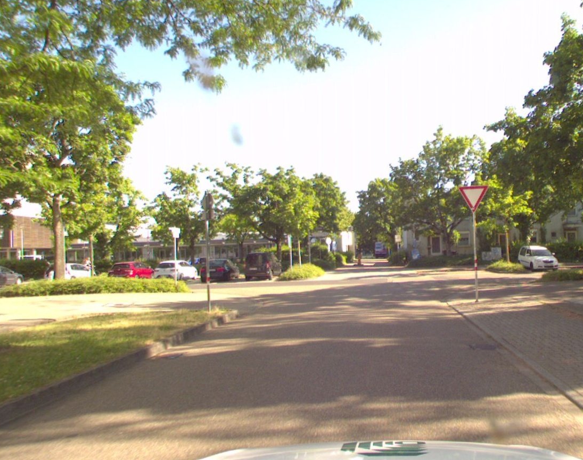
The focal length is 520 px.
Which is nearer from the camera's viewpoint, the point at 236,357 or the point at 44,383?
the point at 44,383

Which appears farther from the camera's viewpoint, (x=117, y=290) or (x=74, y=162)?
(x=74, y=162)

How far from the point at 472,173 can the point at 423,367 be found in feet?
121

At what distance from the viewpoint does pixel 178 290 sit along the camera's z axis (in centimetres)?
2303

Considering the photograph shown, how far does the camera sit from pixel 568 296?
12.4 metres

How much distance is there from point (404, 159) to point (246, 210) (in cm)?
1305

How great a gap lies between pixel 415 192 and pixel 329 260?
32.1 feet

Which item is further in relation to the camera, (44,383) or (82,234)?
(82,234)

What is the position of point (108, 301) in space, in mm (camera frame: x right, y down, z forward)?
(-5893, 2391, 18391)

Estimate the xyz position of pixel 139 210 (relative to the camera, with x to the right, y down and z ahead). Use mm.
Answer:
(-13353, -1690, 50036)

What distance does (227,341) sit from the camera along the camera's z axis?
9689mm

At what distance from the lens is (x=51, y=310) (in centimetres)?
1631

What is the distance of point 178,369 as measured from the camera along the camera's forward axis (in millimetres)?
7572

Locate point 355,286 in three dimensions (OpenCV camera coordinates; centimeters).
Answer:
(285, 241, 2196)

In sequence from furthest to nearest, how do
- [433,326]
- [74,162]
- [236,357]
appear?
1. [74,162]
2. [433,326]
3. [236,357]

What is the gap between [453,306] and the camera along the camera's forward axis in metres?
13.5

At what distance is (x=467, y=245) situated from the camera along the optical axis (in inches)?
1951

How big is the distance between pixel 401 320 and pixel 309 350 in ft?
11.6

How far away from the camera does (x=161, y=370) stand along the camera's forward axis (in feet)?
25.0

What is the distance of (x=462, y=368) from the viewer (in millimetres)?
6273

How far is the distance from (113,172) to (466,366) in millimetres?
24119

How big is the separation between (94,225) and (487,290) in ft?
88.7

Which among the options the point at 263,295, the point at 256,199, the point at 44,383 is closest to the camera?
the point at 44,383
